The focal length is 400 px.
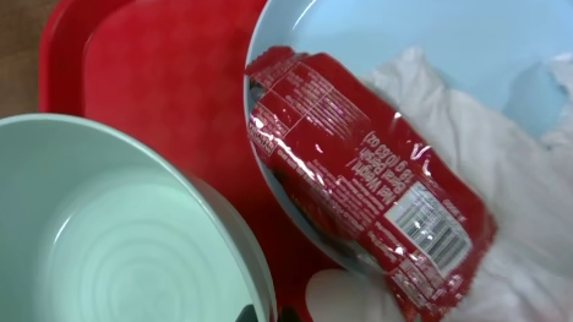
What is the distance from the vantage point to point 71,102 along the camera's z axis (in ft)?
0.659

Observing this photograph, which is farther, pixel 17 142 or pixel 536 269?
pixel 536 269

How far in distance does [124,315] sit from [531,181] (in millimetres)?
154

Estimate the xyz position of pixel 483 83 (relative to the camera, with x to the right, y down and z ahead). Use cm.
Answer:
(9.2, -3.6, 19.2)

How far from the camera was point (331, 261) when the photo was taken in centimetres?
17.7

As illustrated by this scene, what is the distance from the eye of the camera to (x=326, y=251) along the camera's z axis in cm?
15.5

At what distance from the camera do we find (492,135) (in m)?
0.165

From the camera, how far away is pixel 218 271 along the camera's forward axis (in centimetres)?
11.7

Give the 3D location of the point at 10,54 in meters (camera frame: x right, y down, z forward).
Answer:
(-0.155, -0.060, 0.219)

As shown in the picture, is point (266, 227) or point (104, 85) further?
point (104, 85)

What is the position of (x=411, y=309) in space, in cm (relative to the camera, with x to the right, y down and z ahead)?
(4.4, 5.2, 13.7)

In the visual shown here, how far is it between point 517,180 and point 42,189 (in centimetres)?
16.8

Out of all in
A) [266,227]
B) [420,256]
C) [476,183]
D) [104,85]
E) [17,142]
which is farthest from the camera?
[104,85]

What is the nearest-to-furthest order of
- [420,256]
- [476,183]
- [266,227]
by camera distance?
[420,256], [476,183], [266,227]

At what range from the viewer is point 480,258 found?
146mm

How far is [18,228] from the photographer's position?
0.115m

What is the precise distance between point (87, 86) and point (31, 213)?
0.110 m

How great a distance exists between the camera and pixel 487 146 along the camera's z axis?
163 mm

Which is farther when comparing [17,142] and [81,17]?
[81,17]

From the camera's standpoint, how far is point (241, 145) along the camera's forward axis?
0.194 m

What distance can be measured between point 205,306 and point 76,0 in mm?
175

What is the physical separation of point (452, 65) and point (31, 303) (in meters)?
0.198

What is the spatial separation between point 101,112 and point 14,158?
104mm
